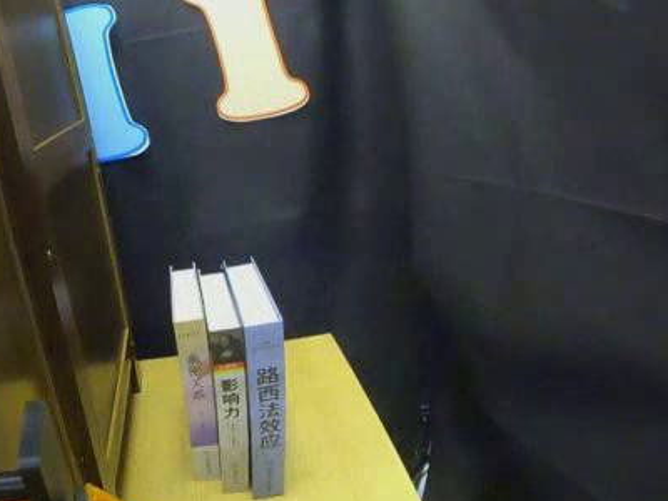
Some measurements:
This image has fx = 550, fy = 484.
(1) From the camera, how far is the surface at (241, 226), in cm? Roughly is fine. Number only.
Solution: 57
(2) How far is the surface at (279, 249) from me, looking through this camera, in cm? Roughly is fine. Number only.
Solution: 59
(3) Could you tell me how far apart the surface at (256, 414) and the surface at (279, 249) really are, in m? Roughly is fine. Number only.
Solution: 0.35
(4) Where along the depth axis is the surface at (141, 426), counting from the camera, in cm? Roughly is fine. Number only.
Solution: 34
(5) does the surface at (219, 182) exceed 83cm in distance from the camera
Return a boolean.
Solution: false
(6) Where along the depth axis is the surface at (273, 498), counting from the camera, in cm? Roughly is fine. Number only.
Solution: 28
